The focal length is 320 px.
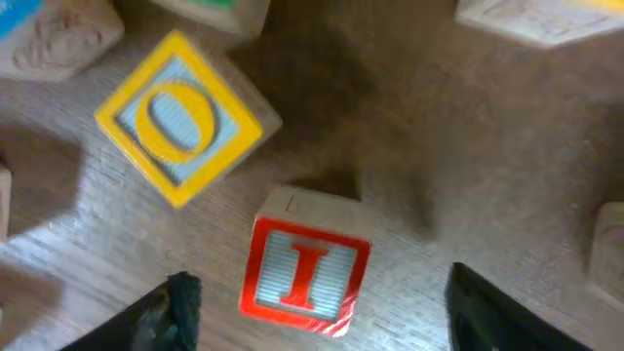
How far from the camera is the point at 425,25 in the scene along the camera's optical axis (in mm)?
94

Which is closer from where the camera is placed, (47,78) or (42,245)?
(47,78)

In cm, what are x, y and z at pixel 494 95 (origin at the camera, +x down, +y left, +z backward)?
(-2.5, -5.6, -9.7)

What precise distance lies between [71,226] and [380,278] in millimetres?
116

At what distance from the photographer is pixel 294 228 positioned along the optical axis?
0.079 m

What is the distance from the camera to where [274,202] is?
9.1 centimetres

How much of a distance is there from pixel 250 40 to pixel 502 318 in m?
0.099

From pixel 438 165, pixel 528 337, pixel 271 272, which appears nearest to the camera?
pixel 528 337

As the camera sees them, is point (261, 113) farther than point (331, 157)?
No

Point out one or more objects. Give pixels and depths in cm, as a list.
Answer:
- table (467, 146): 10.1 cm

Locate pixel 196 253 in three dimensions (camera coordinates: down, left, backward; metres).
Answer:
(0.028, 0.043, -0.116)

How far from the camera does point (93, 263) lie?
0.120 meters

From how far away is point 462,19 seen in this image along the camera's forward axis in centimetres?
9.3

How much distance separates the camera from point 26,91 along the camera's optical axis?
0.107m

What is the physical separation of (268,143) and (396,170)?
0.141 ft

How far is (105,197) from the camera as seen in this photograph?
113 mm

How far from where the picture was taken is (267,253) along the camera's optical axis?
8.1 centimetres

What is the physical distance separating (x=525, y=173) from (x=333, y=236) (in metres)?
0.069
